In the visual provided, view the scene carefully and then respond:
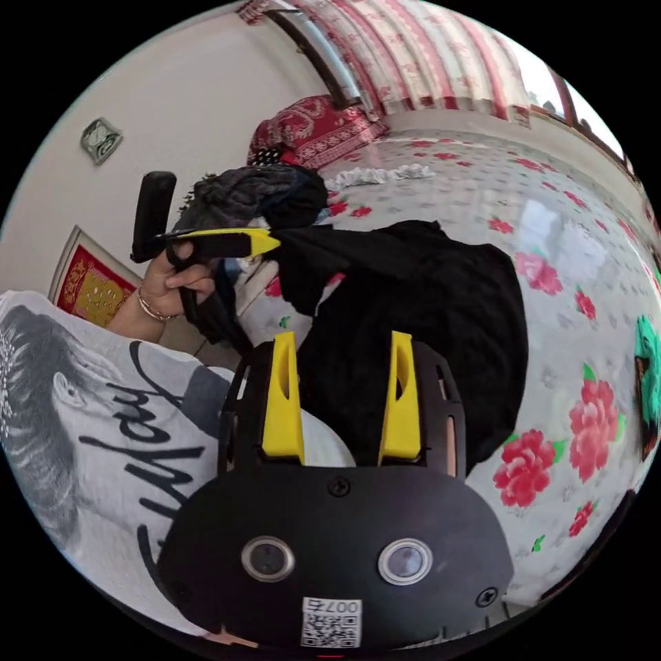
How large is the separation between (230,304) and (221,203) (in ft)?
1.16

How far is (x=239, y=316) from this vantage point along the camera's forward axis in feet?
1.94

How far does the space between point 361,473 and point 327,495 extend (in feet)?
0.04

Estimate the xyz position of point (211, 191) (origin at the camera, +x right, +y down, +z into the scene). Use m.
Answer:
(-0.408, -0.497, 0.471)

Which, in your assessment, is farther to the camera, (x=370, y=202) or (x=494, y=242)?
(x=370, y=202)

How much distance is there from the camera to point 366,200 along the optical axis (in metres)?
0.64

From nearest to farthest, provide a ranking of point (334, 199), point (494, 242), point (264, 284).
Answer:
point (494, 242) < point (264, 284) < point (334, 199)

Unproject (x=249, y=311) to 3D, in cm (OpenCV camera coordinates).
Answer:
(-25.7, -8.1, 57.5)

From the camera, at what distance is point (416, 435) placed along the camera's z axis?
60 mm

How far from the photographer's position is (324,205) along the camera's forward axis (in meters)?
0.69

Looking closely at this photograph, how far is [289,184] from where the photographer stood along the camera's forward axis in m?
0.57

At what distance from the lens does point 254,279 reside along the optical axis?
23.61 inches

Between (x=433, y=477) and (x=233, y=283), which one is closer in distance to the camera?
(x=433, y=477)

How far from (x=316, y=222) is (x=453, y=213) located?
1.571ft

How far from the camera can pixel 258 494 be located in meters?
0.04

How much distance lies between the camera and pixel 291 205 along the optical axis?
59.9cm

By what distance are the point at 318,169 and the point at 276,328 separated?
137.9 centimetres

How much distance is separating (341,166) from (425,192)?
32.48 inches

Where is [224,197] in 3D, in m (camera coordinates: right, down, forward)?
(-0.355, -0.466, 0.487)

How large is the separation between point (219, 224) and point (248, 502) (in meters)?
0.70

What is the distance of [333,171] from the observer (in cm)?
98.3

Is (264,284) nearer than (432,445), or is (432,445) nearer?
(432,445)

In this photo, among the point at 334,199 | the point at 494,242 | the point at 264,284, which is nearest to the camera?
the point at 494,242
